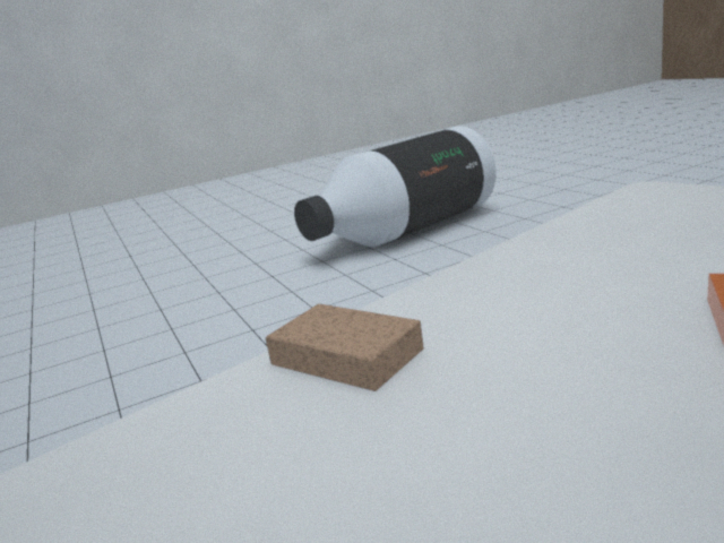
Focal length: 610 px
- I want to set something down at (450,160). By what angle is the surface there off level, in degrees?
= 59
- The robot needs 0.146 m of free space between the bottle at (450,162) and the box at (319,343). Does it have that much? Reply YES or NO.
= NO
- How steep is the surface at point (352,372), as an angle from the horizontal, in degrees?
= 90
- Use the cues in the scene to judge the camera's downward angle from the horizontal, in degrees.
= 20
